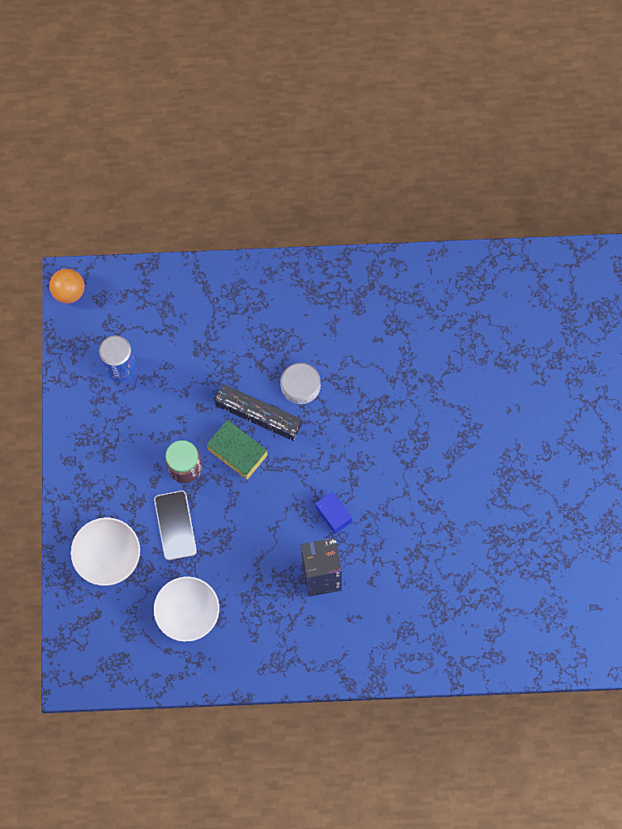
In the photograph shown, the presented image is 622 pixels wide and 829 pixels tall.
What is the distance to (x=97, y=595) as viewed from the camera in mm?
3873

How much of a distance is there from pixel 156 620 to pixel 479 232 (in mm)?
1622

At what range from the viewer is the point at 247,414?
393.5 centimetres

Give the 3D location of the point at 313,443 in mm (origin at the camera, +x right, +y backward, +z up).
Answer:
(4, -3962, -61)

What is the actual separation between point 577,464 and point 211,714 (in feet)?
3.937

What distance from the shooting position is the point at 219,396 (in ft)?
12.950

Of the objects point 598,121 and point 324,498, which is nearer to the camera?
point 324,498

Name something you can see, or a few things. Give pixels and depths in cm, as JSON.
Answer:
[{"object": "can", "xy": [300, 383], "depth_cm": 396.4}, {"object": "box", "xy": [321, 567], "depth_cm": 368.6}]

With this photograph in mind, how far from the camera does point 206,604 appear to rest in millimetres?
3855

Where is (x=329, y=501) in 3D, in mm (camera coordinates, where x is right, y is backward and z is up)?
(38, -3880, -181)

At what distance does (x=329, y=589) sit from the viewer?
150.96 inches

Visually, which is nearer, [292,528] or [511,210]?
[292,528]

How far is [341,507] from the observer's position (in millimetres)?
3876

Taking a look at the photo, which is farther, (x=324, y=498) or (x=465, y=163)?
(x=465, y=163)

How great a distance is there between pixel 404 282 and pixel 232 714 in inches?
47.53

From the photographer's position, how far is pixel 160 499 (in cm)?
392.2

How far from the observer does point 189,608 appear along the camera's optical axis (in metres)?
3.859

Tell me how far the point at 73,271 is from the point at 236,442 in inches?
20.44
